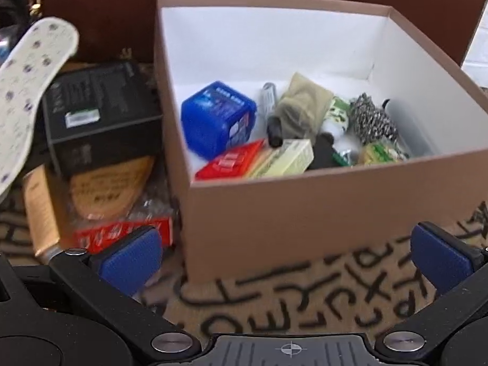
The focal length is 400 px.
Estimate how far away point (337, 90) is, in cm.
52.7
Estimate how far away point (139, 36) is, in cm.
44.5
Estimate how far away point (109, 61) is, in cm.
45.0
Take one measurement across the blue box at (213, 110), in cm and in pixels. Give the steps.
True size ≈ 6.5 cm
Opposite edges: (202, 88), (233, 147)
Size in pixels = √((233 − 202)² + (147 − 88)²) = 67 px
